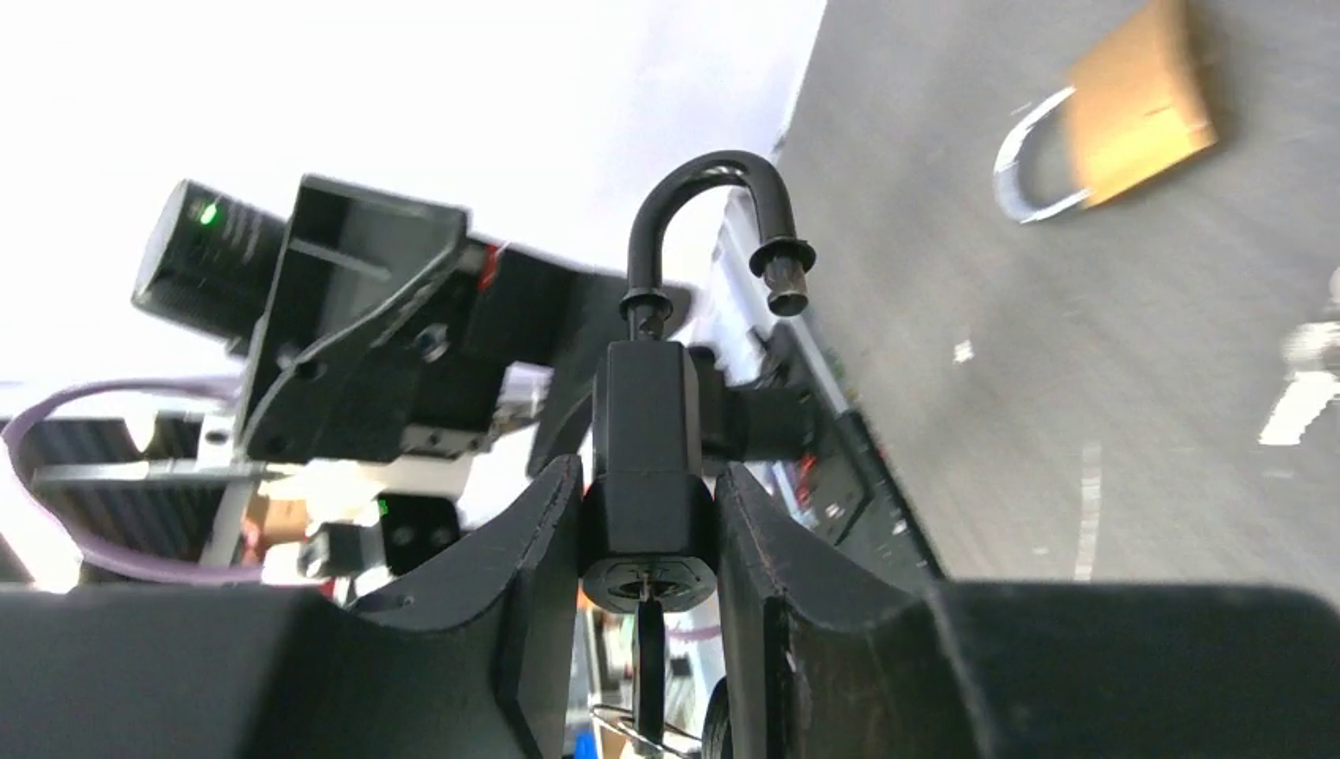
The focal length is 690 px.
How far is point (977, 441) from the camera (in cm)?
37.0
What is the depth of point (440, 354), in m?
0.287
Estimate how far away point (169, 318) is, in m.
0.291
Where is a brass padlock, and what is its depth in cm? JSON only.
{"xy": [1136, 127], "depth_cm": 26.0}
